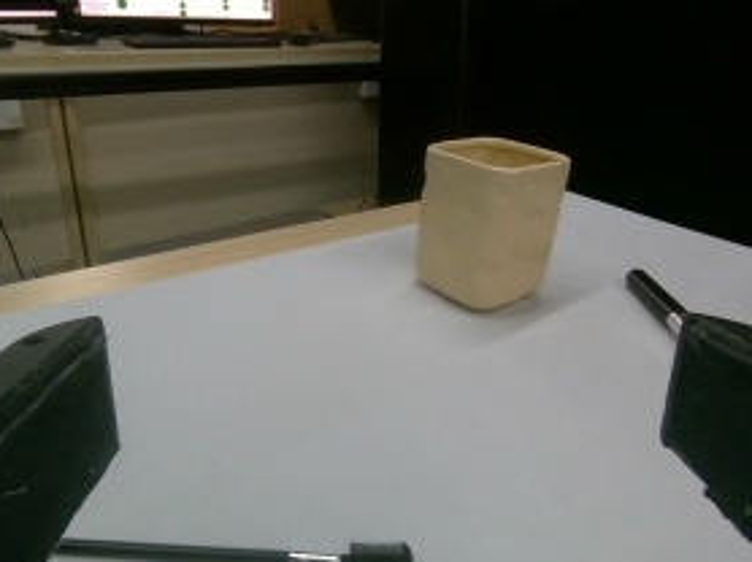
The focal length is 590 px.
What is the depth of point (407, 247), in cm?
54.3
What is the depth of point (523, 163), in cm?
44.6
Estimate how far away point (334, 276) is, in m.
0.478
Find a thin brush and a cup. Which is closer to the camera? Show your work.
Thin brush: pixel (236, 555), depth ≈ 23.6 cm
Cup: pixel (493, 220), depth ≈ 39.3 cm
Comparison: 23.6 < 39.3
Answer: thin brush
